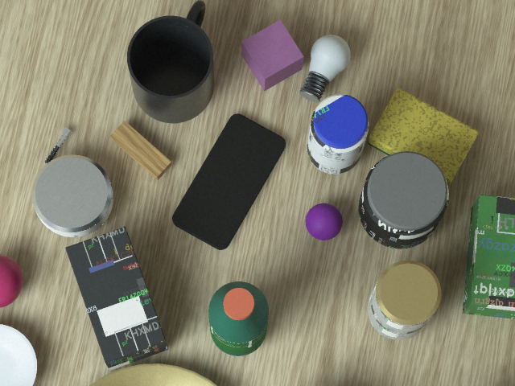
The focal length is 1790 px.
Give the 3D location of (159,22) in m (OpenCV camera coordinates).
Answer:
(-0.103, -0.179, 1.884)

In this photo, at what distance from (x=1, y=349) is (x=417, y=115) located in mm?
511

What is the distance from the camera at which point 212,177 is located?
6.348 feet

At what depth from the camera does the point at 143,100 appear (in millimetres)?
1907

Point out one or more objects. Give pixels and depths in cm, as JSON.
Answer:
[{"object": "ball", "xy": [323, 221], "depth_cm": 189.4}, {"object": "sponge", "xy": [422, 133], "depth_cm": 192.8}]

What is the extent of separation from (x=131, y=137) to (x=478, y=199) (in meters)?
0.38

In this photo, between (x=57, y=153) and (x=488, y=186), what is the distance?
469 mm

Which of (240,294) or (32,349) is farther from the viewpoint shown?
(32,349)

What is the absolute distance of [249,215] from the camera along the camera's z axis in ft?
6.35

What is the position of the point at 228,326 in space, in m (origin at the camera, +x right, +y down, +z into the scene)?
(-0.029, 0.132, 1.770)

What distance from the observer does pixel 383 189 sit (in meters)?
1.84

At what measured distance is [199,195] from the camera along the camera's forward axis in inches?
76.00

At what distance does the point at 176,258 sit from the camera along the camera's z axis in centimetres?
192.4

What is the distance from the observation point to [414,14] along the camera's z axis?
1.99m

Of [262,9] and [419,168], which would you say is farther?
[262,9]

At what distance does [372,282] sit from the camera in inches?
75.62

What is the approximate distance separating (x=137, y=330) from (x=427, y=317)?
0.30 meters
